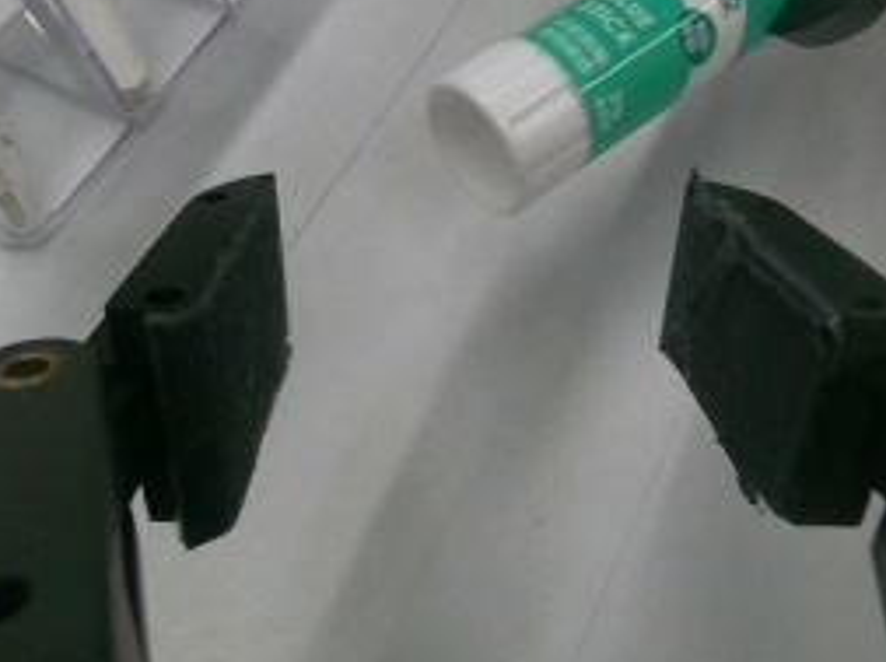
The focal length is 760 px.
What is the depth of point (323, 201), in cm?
17.9
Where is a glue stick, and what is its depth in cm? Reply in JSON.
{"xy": [565, 89], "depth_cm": 11.6}
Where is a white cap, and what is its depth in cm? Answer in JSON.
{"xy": [506, 120], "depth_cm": 11.3}
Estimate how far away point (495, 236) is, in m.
0.17
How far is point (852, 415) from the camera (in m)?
0.08
